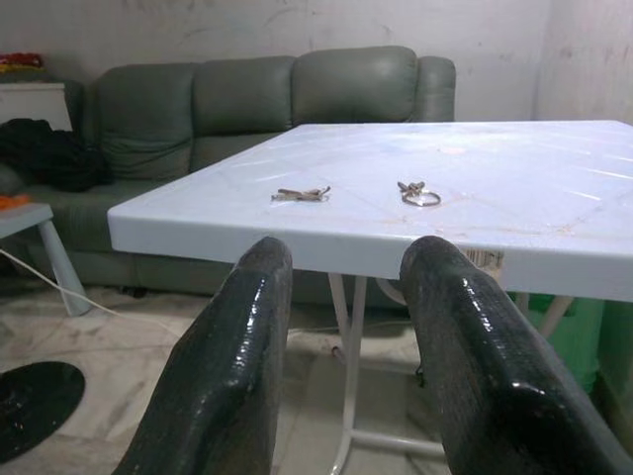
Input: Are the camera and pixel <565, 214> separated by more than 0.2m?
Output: Yes
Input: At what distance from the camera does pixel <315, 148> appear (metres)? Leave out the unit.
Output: 0.738
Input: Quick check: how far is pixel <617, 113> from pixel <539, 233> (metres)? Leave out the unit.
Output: 1.062
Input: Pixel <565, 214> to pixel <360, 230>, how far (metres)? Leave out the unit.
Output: 0.194
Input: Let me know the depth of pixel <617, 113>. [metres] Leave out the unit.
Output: 1.113
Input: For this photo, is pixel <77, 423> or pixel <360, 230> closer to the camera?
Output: pixel <360, 230>
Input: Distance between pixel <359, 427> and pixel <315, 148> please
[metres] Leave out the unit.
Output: 0.721
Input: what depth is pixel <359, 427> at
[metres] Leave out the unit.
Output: 1.028
